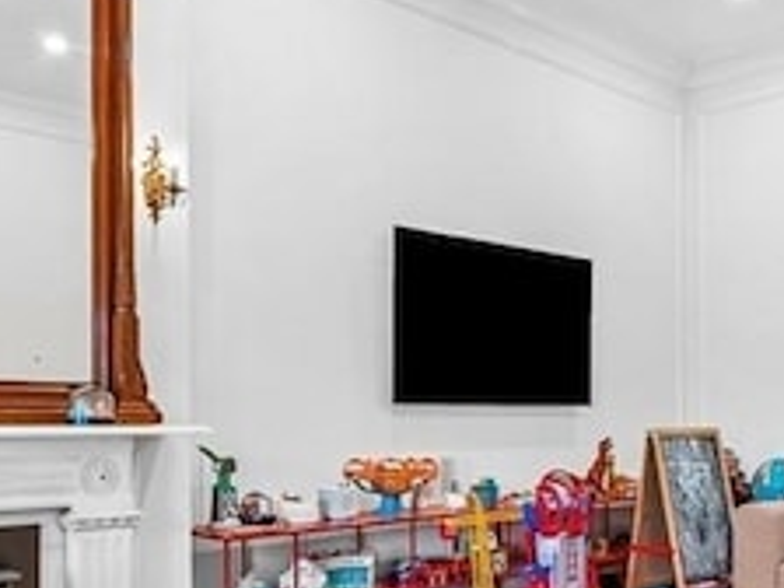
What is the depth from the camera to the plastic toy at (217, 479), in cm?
403.1
